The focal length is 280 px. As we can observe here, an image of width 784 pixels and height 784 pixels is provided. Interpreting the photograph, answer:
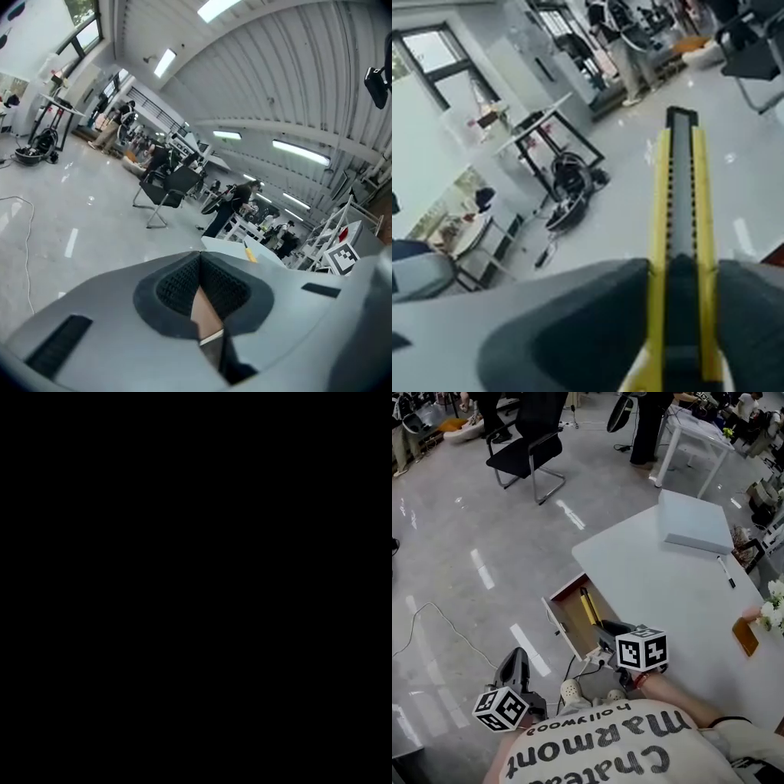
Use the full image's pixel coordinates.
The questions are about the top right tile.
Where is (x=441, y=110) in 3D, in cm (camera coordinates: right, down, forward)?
(-173.6, -88.5, 320.8)

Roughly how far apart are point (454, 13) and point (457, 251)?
10.007 feet

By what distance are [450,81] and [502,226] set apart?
6.291 feet

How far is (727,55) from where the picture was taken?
1379 millimetres

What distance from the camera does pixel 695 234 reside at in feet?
0.362

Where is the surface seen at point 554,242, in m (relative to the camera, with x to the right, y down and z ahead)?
(-0.261, 0.359, 2.323)

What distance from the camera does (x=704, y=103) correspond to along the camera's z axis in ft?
7.461

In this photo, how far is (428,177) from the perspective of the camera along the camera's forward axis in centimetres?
288.4

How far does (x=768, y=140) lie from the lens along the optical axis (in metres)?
1.328

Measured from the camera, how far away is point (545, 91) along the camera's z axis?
3659 mm

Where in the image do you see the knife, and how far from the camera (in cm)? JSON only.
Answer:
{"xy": [678, 253], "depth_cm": 11.0}

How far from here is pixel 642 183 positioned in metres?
2.041

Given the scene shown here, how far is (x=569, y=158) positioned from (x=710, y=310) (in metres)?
2.414

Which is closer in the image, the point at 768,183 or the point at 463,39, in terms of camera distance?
the point at 768,183

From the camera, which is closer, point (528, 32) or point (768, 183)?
point (768, 183)

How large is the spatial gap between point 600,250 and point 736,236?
0.892m

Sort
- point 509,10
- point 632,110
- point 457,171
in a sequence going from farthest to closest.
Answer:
point 509,10, point 632,110, point 457,171

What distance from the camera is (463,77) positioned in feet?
11.666
